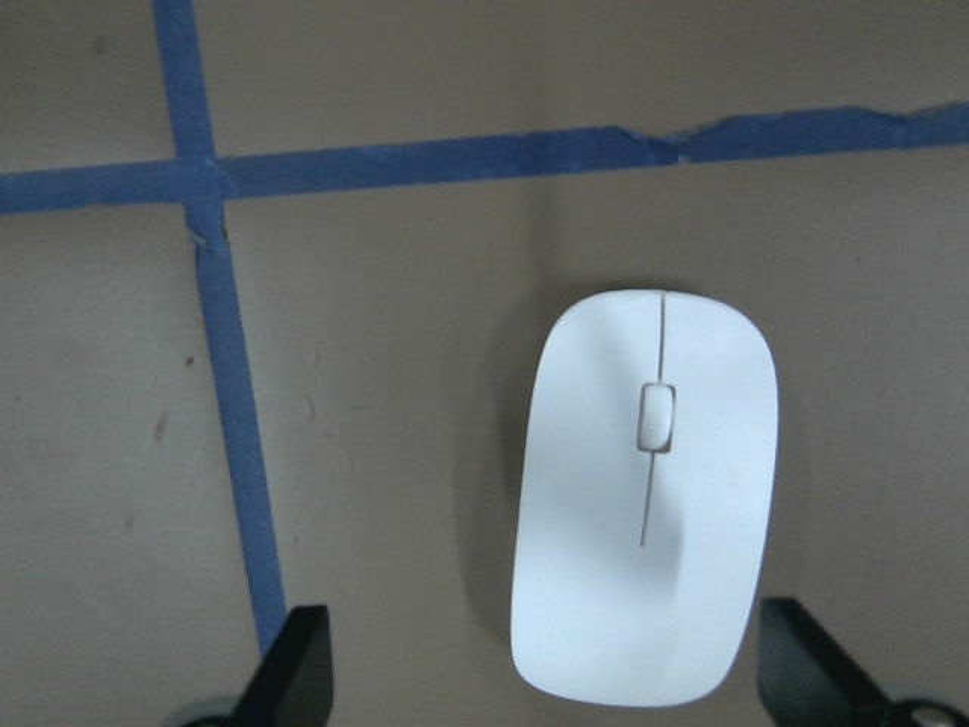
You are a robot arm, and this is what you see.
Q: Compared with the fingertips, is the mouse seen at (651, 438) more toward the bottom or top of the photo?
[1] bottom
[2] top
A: [2] top
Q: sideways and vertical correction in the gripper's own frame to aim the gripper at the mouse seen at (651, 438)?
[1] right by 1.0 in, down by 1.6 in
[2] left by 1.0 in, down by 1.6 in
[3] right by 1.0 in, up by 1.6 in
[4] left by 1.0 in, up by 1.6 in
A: [3] right by 1.0 in, up by 1.6 in
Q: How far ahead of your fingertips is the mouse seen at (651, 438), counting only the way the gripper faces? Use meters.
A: 0.006 m
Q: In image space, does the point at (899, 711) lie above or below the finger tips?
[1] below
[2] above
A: [1] below
